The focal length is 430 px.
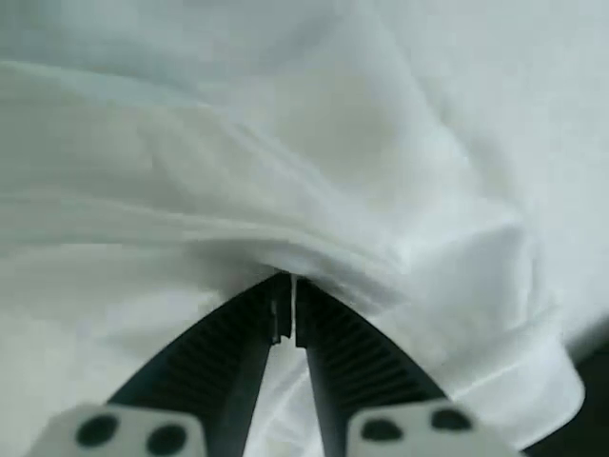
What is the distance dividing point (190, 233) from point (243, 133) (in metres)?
0.033

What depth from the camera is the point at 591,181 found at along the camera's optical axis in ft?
0.362

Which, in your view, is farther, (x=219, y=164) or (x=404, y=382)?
(x=219, y=164)

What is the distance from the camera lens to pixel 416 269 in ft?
0.405

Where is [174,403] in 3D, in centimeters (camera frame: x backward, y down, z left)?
(-8.3, 3.3, 2.7)

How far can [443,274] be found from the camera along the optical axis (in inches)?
4.92

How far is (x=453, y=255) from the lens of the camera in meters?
0.123

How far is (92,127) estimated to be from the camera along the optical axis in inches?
4.40

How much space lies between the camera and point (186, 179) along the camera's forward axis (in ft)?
0.380

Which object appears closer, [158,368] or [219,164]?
[158,368]

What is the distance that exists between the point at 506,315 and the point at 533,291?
0.011 m

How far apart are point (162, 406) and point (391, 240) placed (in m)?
0.070

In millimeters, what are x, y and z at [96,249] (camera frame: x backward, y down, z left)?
(-128, 6, 65)

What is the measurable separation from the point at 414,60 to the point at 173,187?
7.0 cm

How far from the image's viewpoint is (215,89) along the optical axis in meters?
0.106

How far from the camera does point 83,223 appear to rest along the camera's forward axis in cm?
12.5

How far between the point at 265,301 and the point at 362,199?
3.8 cm

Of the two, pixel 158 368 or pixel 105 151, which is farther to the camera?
pixel 105 151

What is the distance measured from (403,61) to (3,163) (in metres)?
0.110

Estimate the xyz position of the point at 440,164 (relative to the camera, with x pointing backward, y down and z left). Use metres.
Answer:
(-0.111, -0.017, -0.032)

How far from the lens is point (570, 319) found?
0.422 ft
